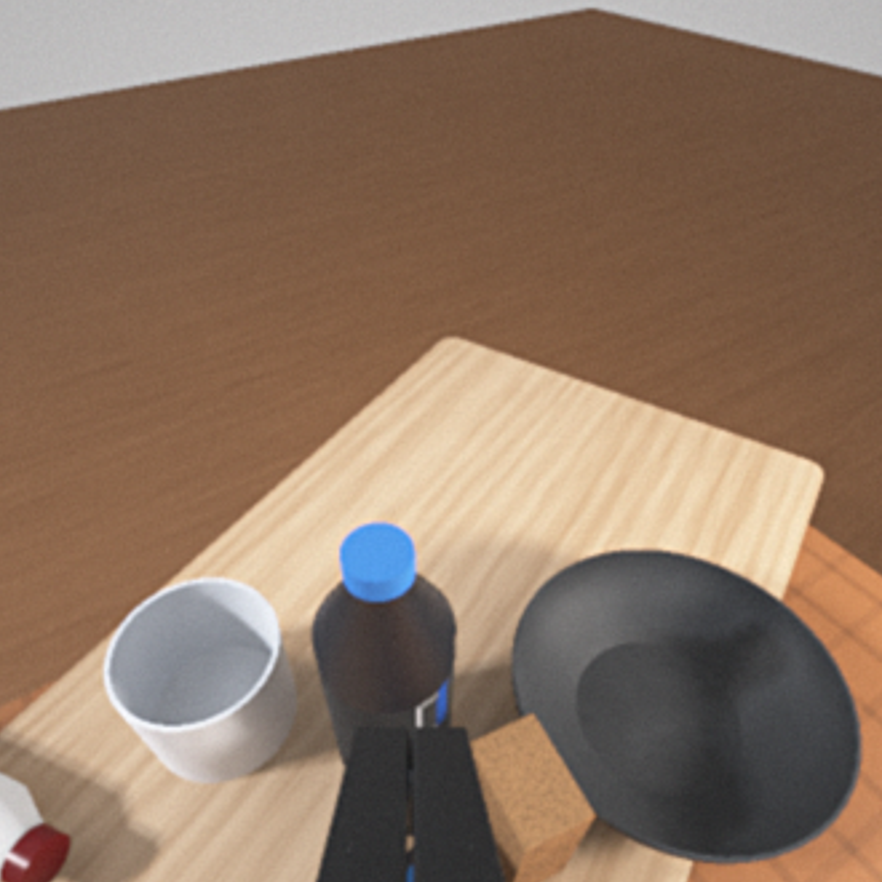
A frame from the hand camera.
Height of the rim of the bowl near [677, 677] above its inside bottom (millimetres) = 44
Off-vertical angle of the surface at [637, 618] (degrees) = 58
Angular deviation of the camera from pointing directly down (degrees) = 48
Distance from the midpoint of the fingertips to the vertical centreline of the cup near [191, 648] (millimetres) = 182
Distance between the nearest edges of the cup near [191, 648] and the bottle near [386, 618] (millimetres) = 29
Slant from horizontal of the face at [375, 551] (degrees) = 0
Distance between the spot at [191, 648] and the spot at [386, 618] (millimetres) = 210
